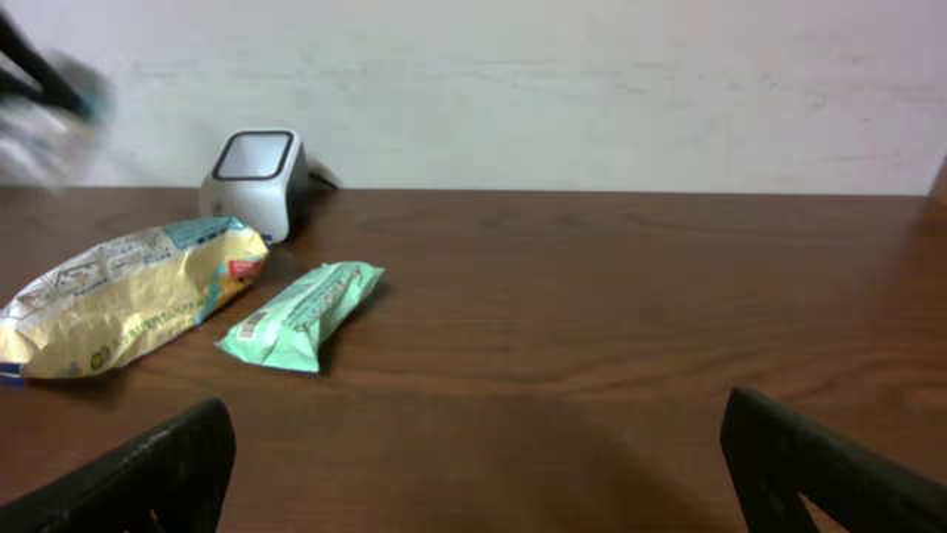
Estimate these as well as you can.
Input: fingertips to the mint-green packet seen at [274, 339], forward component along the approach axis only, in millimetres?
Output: 204 millimetres
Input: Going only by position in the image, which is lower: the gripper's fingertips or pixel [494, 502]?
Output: pixel [494, 502]
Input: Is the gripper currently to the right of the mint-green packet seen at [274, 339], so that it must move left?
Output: yep
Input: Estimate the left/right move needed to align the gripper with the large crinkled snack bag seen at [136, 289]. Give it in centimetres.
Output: left: 24.1 centimetres
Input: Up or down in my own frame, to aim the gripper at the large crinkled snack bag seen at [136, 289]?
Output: down
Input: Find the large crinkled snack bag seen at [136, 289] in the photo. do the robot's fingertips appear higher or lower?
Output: lower
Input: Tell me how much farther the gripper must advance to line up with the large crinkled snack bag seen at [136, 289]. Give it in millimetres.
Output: 232 millimetres
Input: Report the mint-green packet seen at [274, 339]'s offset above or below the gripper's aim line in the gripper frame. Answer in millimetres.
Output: down: 112 millimetres
